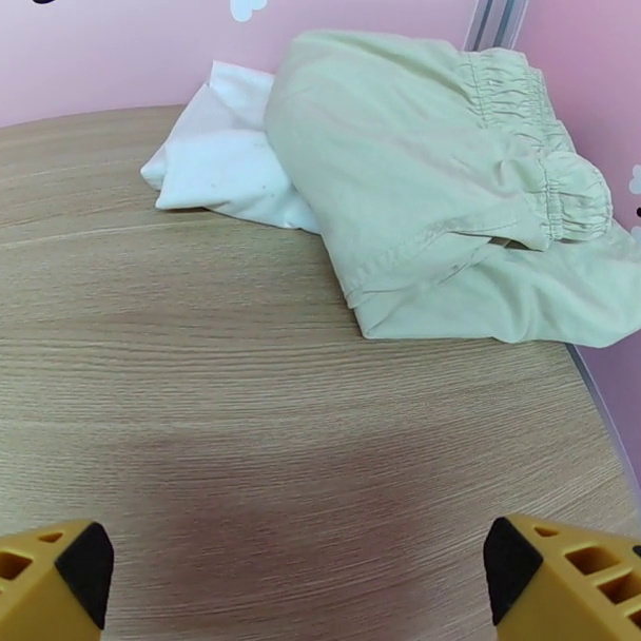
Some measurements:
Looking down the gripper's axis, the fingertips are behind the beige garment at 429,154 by 17 centimetres.
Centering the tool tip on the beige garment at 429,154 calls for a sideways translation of 7 centimetres to the right.
